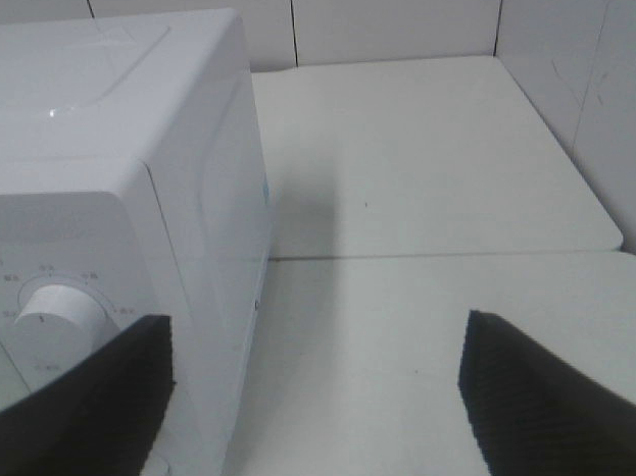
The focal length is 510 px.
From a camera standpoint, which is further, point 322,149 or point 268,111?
point 268,111

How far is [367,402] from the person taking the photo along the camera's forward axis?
0.42 m

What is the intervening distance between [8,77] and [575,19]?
64.8cm

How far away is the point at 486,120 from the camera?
0.81m

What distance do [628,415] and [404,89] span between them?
92.4 cm

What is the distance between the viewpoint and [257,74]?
1.06 m

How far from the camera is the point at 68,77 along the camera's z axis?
0.33 m

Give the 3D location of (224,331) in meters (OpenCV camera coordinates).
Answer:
(-0.067, 0.066, 0.365)

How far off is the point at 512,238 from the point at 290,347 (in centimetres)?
28.1

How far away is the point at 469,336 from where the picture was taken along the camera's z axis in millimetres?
118

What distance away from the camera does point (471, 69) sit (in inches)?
39.12

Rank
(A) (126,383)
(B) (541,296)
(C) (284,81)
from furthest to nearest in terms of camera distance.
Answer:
(C) (284,81) > (B) (541,296) > (A) (126,383)

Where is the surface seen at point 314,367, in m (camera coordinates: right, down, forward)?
(-0.003, 0.113, 0.451)

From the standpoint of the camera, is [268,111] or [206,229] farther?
[268,111]

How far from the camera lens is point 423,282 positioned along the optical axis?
0.53 m

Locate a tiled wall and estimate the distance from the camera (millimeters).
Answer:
(398, 23), 968 millimeters

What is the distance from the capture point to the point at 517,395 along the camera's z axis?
0.313 feet

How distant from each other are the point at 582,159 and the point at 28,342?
645 millimetres
